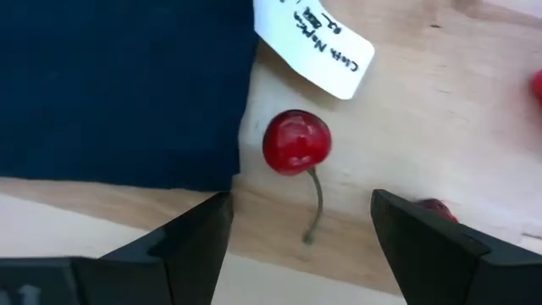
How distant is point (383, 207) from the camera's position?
95mm

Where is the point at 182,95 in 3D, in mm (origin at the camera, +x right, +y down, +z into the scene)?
(-30, -20, 91)

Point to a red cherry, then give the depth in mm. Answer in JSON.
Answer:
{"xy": [295, 141], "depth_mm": 92}

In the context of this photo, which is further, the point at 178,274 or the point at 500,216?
the point at 500,216

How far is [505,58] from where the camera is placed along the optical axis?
116mm

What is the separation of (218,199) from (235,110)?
0.105 ft

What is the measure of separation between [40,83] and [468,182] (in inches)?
6.54

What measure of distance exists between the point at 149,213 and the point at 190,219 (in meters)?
0.038

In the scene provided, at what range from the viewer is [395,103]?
0.372 ft

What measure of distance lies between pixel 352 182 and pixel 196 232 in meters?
0.067

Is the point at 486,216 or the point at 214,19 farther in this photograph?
the point at 486,216

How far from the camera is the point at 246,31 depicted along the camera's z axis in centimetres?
8.8

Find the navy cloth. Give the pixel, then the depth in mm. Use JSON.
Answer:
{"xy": [118, 85], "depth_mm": 92}

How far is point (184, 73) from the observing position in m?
0.091

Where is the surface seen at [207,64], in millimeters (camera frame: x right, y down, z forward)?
(-22, -30, 90)

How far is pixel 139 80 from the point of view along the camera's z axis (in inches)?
3.59

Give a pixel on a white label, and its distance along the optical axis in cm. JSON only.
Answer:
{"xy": [315, 44], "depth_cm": 10.3}

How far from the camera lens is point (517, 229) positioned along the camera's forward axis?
0.378 feet

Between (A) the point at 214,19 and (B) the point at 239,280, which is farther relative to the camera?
(B) the point at 239,280

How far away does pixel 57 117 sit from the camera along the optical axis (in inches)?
3.64
